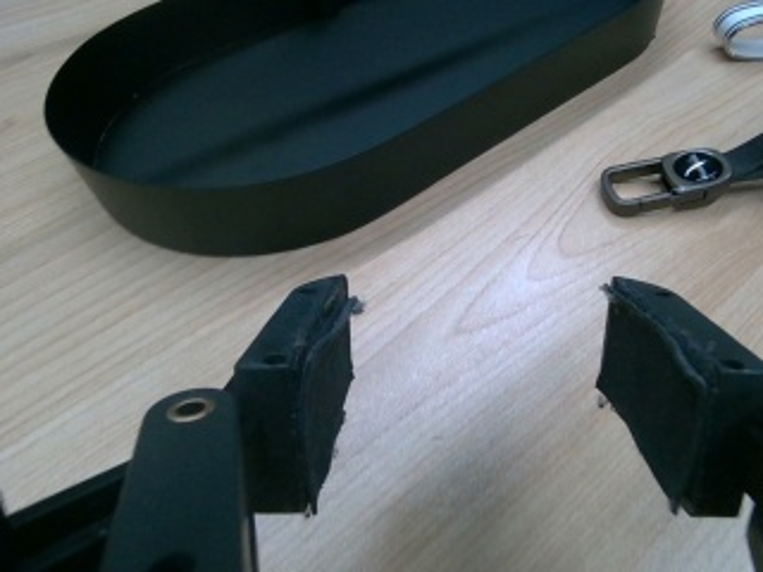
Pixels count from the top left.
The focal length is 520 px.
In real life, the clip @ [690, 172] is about 4.2 centimeters long.
